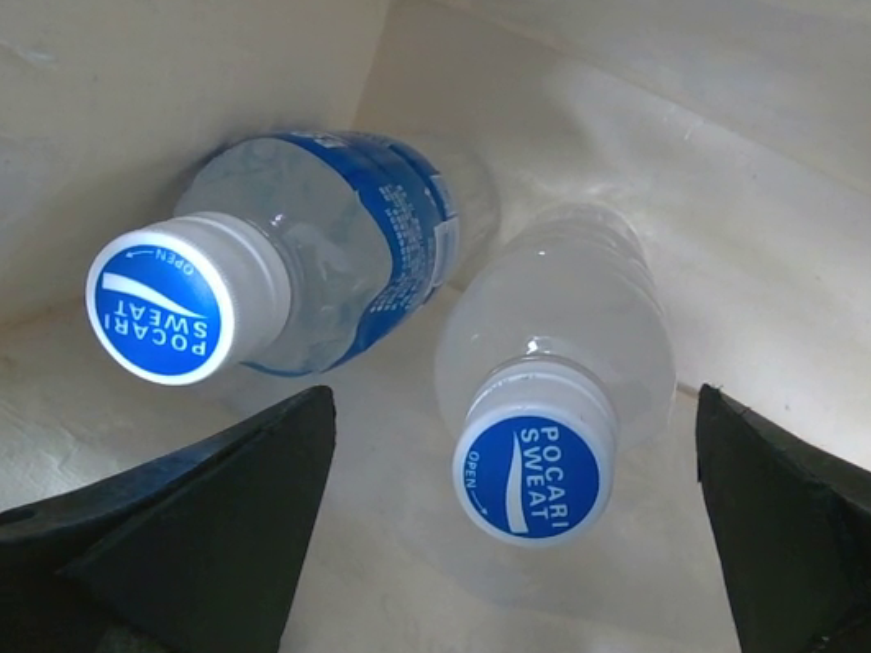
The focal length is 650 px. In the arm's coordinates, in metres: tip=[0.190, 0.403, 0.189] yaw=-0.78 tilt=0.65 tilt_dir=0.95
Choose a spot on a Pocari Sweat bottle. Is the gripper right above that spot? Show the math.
Pocari Sweat bottle: at (304, 240)
Where the gripper would land: (511, 402)
Gap right in the image ≈ -0.046 m
Gap up in the image ≈ 0.038 m
Image right, in the arm's axes = (cos(yaw), sin(yaw)) = (cos(-0.78), sin(-0.78)) = (0.711, -0.703)
Image up, in the arm's axes = (-sin(yaw), cos(yaw)) = (0.703, 0.711)
Move = gap right · image right + gap up · image up = -0.046 · (0.711, -0.703) + 0.038 · (0.703, 0.711) = (-0.006, 0.059) m
New position = tip + move = (0.190, 0.403) + (-0.006, 0.059) = (0.184, 0.462) m
Distance to move = √((-0.006)² + 0.059²) = 0.059 m
Lined up (within 0.02 m)? 0.059 ≥ 0.02, so no
